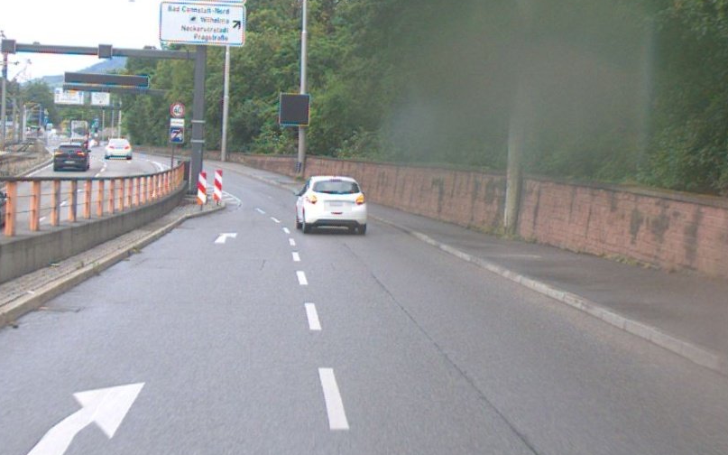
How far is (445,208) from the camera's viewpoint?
45.1 metres

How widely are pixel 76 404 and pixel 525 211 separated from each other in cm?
2610

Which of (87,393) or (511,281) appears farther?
(511,281)

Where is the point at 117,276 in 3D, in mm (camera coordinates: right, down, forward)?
(-3630, 683, 21536)

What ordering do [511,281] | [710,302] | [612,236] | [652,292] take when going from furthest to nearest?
1. [612,236]
2. [511,281]
3. [652,292]
4. [710,302]

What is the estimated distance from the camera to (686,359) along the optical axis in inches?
503

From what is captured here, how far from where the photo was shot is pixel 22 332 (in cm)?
1396

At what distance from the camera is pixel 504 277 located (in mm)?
23033

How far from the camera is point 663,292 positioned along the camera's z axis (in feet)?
60.7

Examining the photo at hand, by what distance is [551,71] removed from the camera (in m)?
44.0

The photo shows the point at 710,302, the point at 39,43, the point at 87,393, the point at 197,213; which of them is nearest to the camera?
the point at 87,393

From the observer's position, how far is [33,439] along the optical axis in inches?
326

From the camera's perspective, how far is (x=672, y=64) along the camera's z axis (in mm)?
26709

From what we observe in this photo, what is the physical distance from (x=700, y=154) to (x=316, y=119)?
5427cm

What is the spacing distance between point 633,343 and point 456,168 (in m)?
29.8

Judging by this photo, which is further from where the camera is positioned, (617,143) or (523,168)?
(523,168)

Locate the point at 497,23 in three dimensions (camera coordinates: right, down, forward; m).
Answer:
(4.12, -6.01, 44.79)

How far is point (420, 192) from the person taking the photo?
49.3 m

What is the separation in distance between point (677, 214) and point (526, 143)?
12281 mm

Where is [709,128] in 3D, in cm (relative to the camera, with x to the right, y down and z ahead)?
(590, -160, 2476)

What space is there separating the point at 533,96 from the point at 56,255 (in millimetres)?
23828

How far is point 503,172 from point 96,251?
15052mm

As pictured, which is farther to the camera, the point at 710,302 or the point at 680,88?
the point at 680,88
